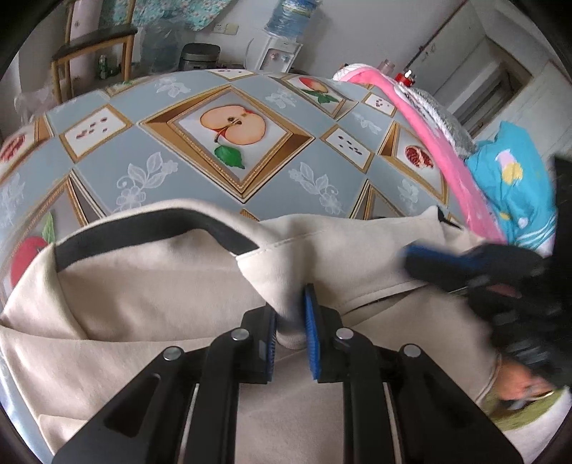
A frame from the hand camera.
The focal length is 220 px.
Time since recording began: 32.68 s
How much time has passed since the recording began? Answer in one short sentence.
32.68 seconds have passed since the recording began.
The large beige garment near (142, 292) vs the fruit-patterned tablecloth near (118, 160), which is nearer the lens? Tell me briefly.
The large beige garment is closer to the camera.
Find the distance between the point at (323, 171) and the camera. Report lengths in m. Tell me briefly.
About 0.206 m.
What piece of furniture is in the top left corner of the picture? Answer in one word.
Chair
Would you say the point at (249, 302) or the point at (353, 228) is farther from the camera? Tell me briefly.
Looks like the point at (353, 228).
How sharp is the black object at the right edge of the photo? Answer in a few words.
Blurry and out of focus
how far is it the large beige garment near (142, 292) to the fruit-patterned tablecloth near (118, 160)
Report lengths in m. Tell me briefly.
Around 0.111 m.
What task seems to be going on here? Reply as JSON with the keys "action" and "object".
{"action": "handling or folding", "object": "beige garment"}
